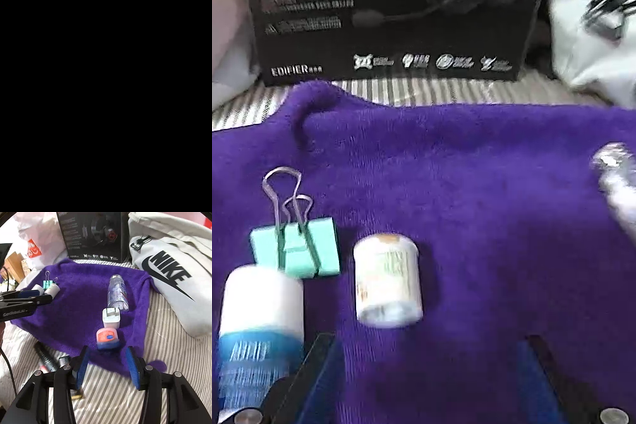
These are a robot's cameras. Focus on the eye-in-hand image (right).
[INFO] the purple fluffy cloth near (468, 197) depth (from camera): 0.219 m
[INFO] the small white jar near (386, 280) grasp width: 0.028 m
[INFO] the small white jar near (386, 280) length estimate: 0.043 m
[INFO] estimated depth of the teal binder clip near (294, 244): 0.176 m
